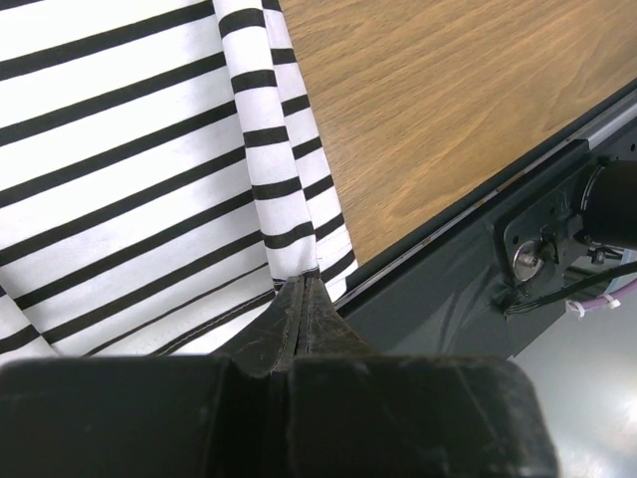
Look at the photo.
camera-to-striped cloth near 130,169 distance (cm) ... 15.1
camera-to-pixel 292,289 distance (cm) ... 12.8
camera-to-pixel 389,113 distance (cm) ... 20.5
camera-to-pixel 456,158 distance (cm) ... 23.3
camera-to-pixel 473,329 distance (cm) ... 27.4
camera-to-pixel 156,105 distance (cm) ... 15.0
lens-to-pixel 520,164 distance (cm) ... 26.3
